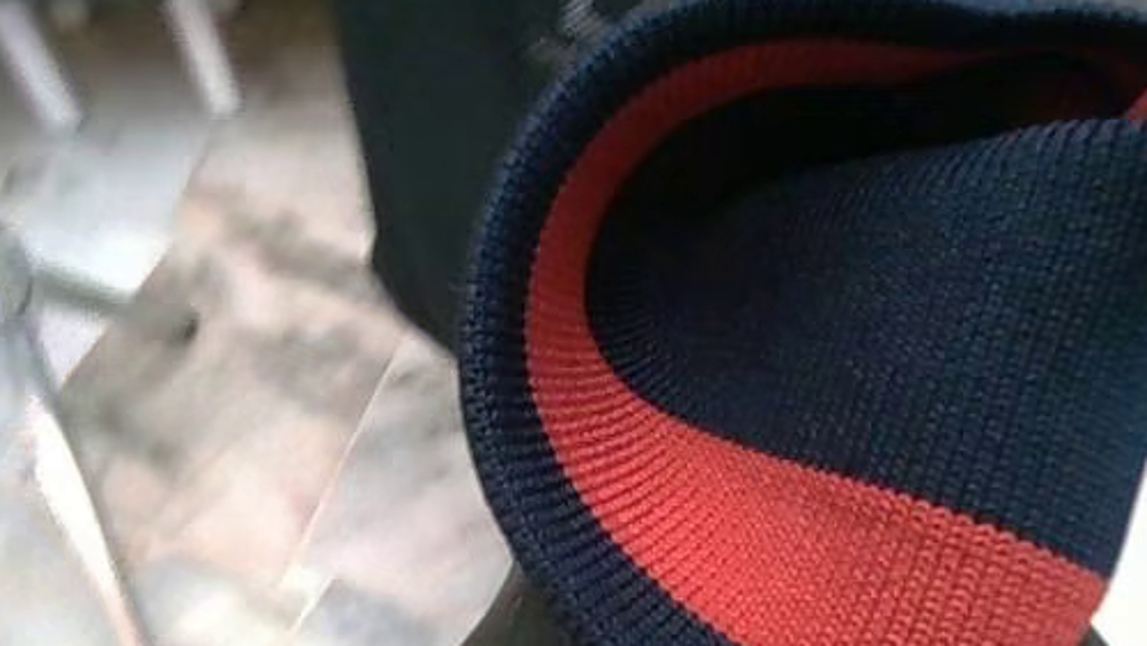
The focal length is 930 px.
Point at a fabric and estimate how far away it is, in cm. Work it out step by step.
Position in the image: (849, 302)
Endpoints: (504, 168), (1131, 498)
Span in pixels = sqrt((1131 - 504)^2 + (498 - 168)^2) = 709 px
Real span ≈ 4.5 cm
Distance = focal length * real span / span in pixels = 930 * 4.5 / 709 = 5.9 cm
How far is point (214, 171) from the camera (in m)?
1.035
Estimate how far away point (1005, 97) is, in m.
0.068
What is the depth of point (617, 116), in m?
0.060
